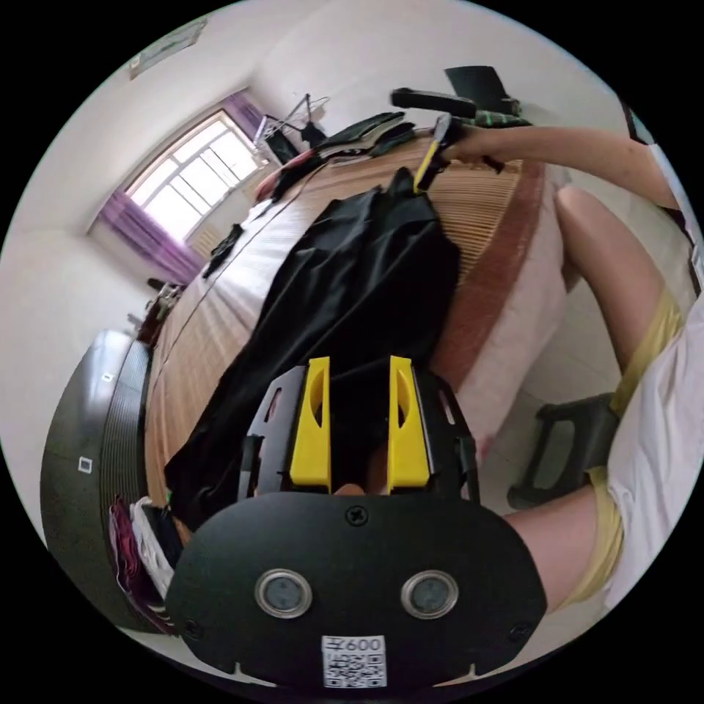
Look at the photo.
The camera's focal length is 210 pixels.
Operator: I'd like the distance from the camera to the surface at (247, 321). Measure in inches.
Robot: 18.0 in
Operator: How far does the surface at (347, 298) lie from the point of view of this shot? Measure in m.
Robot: 0.298 m
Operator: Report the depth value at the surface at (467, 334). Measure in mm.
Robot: 215 mm
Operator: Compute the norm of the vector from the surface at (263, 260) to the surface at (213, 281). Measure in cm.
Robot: 46.8 cm
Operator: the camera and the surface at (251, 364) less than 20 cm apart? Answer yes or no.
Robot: no
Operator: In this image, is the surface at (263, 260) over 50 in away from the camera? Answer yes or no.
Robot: no
